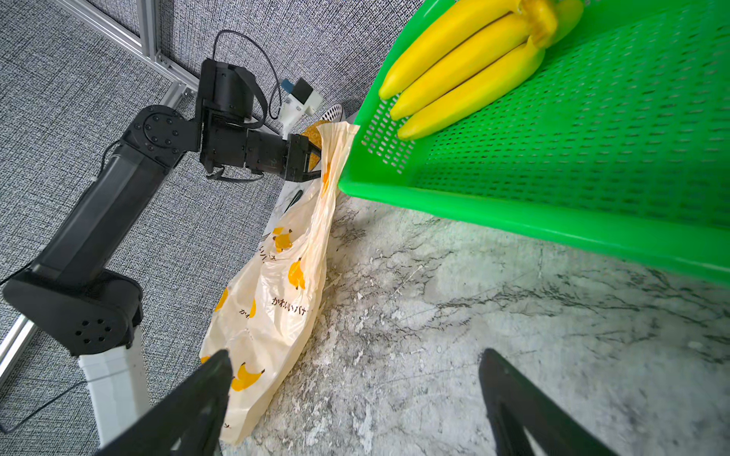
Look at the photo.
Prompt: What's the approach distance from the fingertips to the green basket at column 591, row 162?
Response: 5.2 in more.

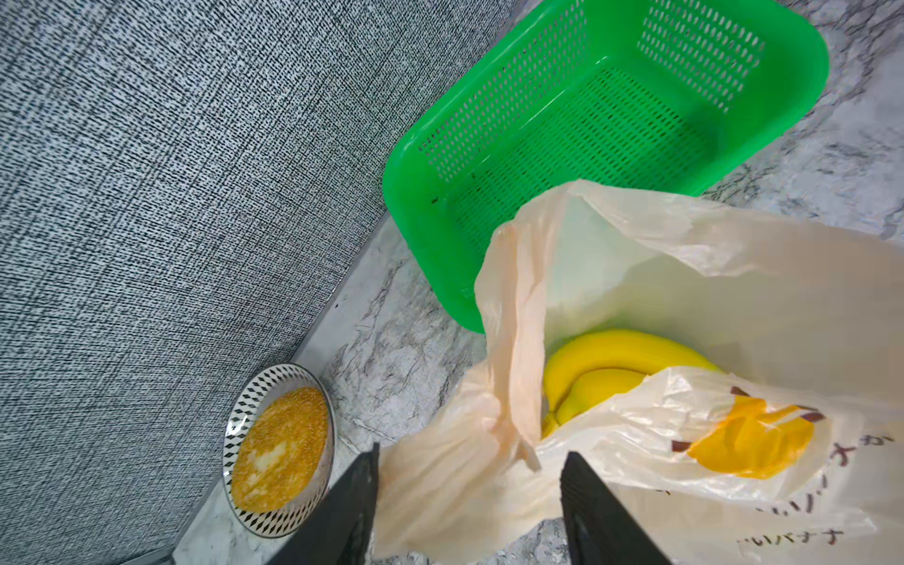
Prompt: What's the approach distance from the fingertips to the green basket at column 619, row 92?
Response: 15.2 in more.

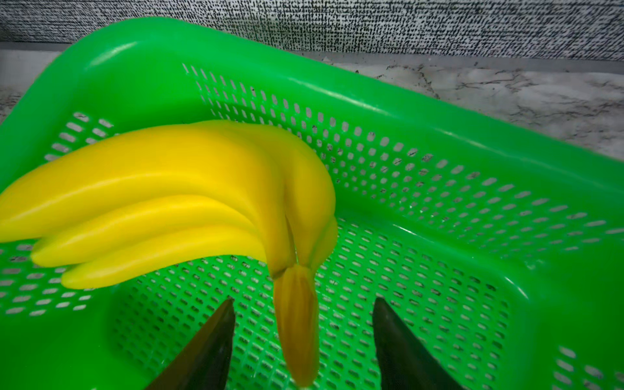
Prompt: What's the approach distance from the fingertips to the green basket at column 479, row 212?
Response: 2.0 in more.

